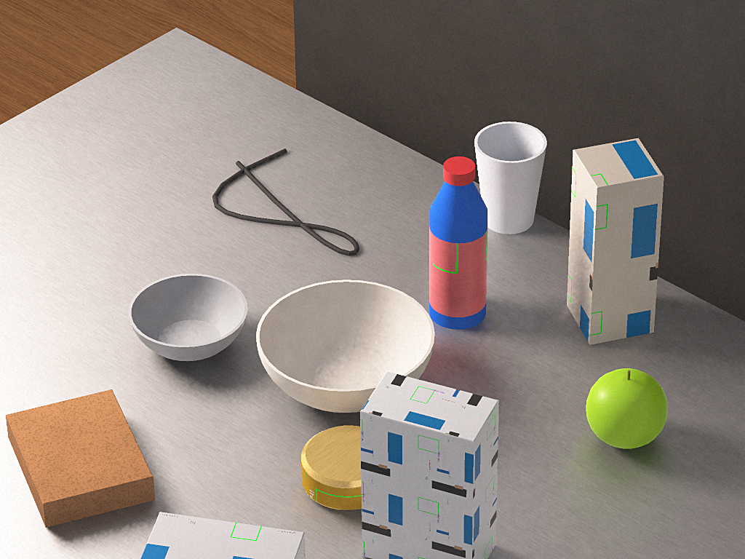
closer to viewer the can at x=334, y=468 vs the spot at pixel x=487, y=60 ... can at x=334, y=468
depth to the box at x=79, y=458 (centimeters) ... 253
the spot at pixel x=444, y=153 depth from viewpoint (centimeters) ... 325
the bowl at x=343, y=341 distance to camera (centimeters) ... 269
the spot at pixel x=568, y=312 range from camera (centimeters) ... 274
